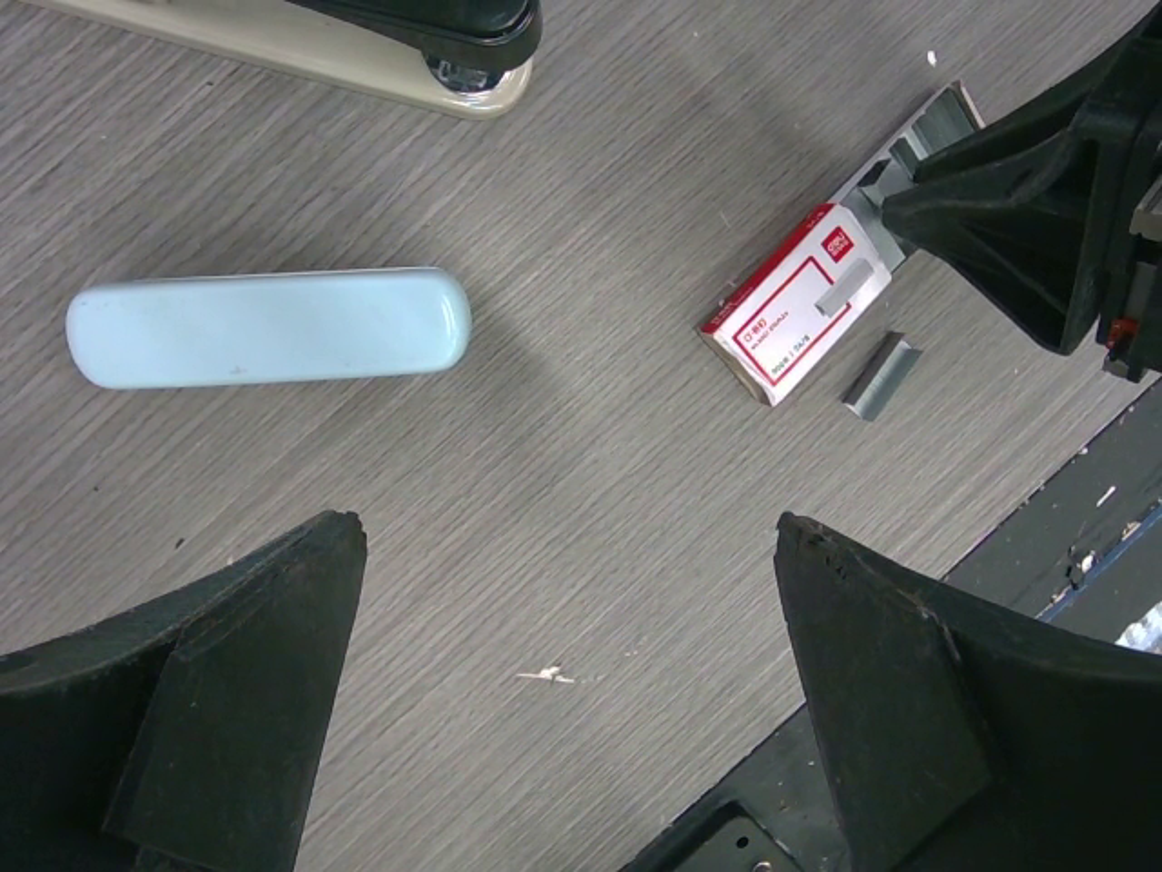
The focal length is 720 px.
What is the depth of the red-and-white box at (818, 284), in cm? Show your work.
Physical span ≈ 7.0 cm
Edges: (734, 369), (867, 236)
Span in pixels = √((867 − 734)² + (369 − 236)²) = 188 px
Depth = focal length × physical span ÷ span in pixels = 720 × 7.0 ÷ 188 = 26.8 cm
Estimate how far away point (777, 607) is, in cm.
30.6
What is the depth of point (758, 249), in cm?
26.6
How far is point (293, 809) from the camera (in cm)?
11.3
